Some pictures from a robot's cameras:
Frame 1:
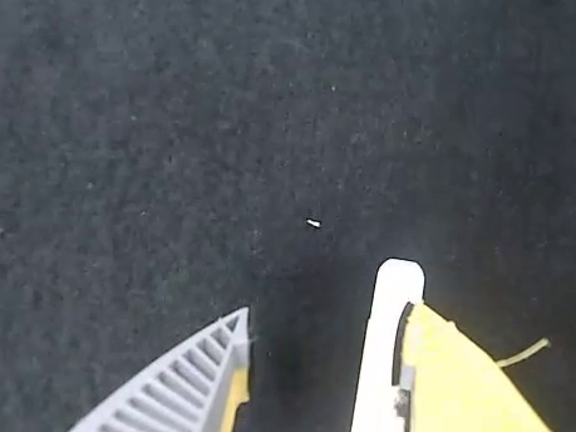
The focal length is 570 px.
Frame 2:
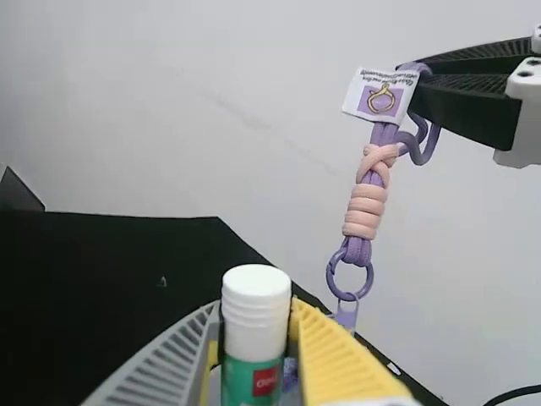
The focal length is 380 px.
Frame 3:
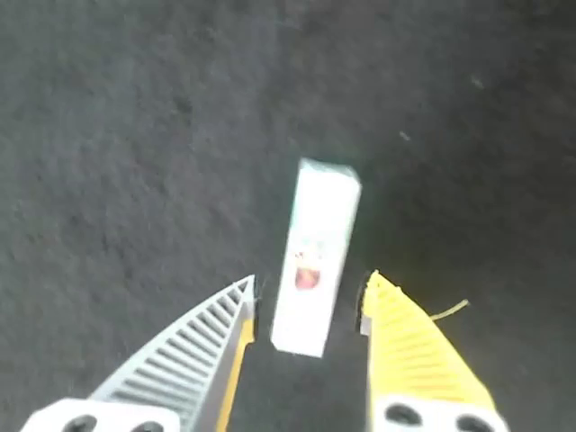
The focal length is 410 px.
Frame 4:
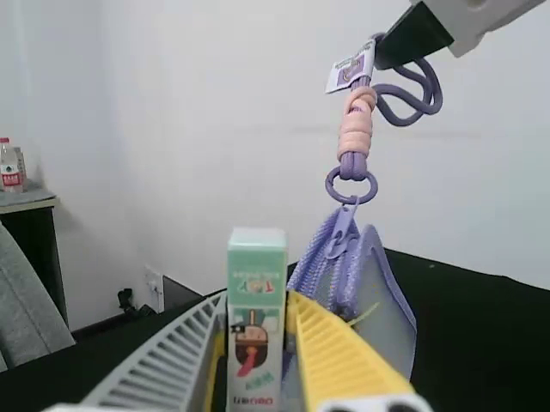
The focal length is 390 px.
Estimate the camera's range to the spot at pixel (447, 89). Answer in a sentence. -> The spot at pixel (447, 89) lies at roughly 56.8 cm from the camera.
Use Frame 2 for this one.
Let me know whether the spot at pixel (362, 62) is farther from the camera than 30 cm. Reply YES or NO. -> YES
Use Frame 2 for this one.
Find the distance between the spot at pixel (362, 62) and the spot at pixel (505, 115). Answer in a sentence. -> The distance of the spot at pixel (362, 62) from the spot at pixel (505, 115) is about 44.5 cm.
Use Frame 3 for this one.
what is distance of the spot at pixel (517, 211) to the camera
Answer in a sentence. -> From the lens, the spot at pixel (517, 211) is about 14.5 cm away.
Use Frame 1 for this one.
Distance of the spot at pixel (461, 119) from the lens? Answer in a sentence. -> Relative to the camera, the spot at pixel (461, 119) sits at a depth of 18.3 cm.
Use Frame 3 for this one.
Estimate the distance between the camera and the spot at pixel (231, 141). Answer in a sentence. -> From the lens, the spot at pixel (231, 141) is about 15.3 cm away.
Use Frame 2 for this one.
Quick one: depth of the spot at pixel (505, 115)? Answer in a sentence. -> The scene depth at the spot at pixel (505, 115) is 16.0 cm.
